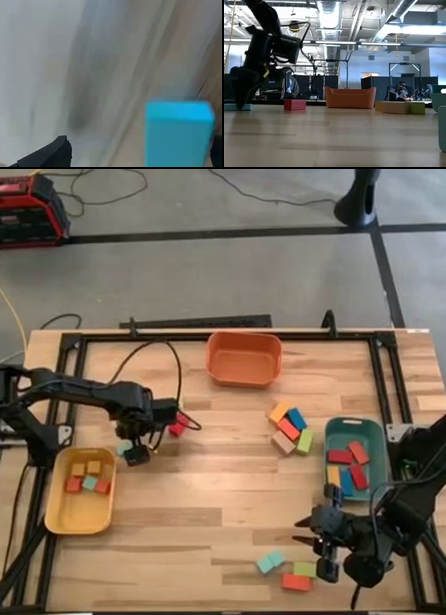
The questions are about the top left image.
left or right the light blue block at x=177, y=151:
right
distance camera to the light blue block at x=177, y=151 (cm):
10
